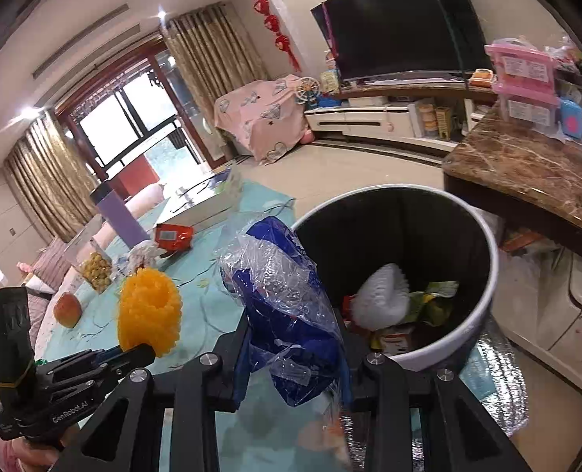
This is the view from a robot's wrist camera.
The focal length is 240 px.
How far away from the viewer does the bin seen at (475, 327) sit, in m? The bin seen at (475, 327) sits about 0.095 m away.
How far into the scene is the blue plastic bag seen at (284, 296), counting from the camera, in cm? I'd estimate 9.7 cm.
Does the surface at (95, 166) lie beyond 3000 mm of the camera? No
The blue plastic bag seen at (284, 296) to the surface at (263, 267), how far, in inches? roughly 0.6 in
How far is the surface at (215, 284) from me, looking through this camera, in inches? Around 9.7 in.
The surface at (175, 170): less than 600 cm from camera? Yes
